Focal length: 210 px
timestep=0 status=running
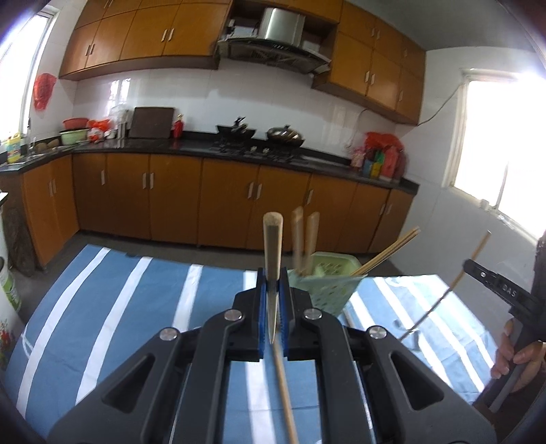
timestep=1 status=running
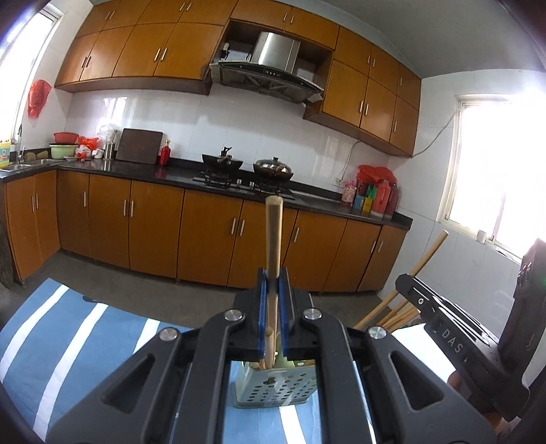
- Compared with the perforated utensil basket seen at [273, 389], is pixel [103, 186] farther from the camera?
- yes
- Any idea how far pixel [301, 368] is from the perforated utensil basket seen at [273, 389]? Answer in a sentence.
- That's roughly 0.2 feet.
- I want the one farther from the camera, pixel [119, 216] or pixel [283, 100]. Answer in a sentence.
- Pixel [283, 100] is the more distant one.
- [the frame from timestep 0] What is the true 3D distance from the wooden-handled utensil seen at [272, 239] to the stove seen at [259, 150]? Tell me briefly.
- About 4.9 feet, straight-line.
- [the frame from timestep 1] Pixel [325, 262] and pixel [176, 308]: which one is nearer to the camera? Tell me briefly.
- Closer: pixel [176, 308]
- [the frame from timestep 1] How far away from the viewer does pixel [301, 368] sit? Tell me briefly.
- 0.7 feet.
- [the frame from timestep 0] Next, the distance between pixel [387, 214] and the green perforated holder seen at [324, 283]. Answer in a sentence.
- My estimate is 5.6 feet.
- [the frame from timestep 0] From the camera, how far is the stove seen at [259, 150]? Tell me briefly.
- Looks like 4.9 feet.
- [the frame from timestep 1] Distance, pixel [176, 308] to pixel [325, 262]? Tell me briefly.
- Around 3.7 feet, point to point.
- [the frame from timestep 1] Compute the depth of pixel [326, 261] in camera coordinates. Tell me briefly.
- Approximately 5.1 feet.
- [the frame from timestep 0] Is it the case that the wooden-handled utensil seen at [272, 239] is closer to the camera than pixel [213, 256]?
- yes
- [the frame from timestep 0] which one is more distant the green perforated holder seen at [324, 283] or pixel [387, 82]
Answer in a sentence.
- It's pixel [387, 82].
